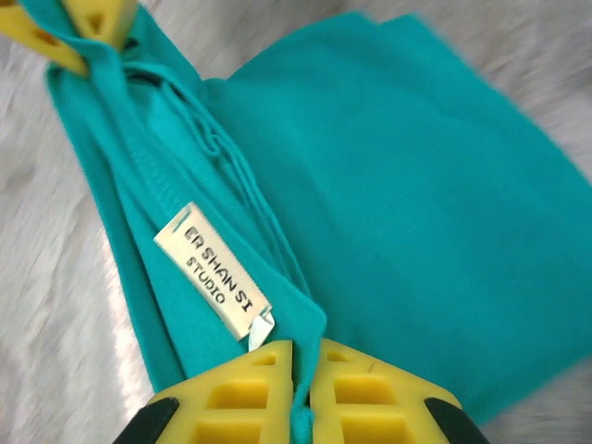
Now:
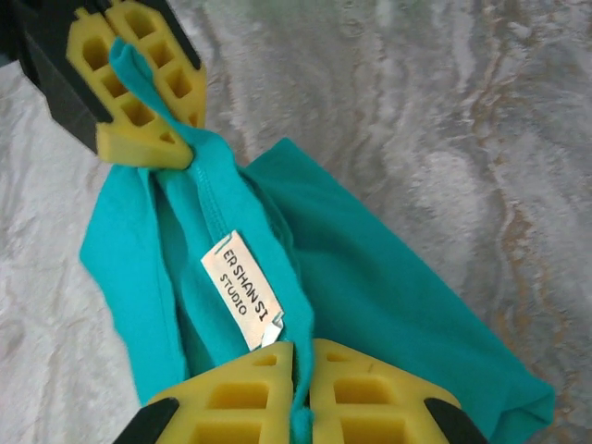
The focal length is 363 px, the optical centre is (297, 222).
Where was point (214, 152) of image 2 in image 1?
moved
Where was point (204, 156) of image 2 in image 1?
moved
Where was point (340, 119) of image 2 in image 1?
[478, 37]
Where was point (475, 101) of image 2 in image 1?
out of view
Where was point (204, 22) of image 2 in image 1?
out of view
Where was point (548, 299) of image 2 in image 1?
out of view
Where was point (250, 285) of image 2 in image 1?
moved
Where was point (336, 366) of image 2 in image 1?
on the gripper
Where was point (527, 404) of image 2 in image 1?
out of view
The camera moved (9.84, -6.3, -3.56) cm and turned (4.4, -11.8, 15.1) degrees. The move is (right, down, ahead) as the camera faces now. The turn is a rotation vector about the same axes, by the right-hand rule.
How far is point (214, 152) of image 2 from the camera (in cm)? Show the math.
Same point in image 1: it moved, so can't triangulate
Depth by eye ~ 15.0 cm
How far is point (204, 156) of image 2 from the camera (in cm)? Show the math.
Same point in image 1: it moved, so can't triangulate
Depth by eye ~ 15.1 cm
